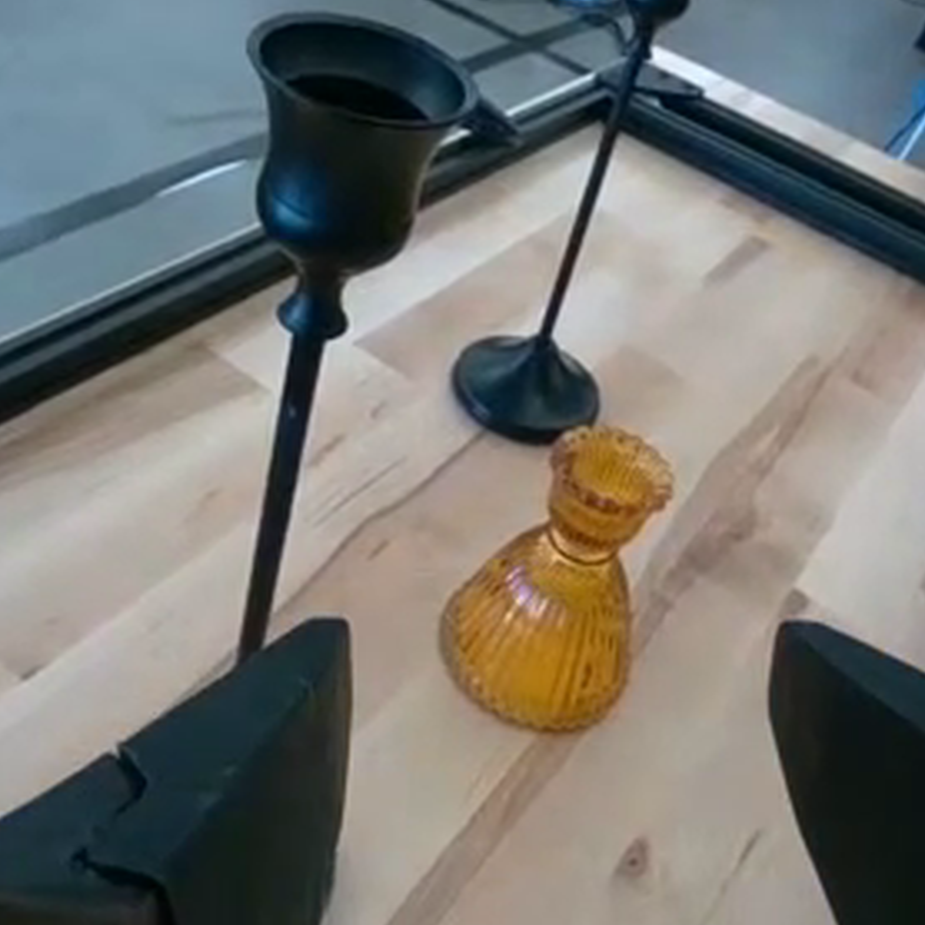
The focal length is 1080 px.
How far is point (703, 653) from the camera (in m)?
0.404
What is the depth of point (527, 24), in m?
3.057
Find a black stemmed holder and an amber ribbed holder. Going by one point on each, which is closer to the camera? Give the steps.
Black stemmed holder: at (520, 384), depth ≈ 47.6 cm
Amber ribbed holder: at (537, 617), depth ≈ 35.6 cm
Compare the depths: 35.6 < 47.6
Closer: amber ribbed holder
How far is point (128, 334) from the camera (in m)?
0.446
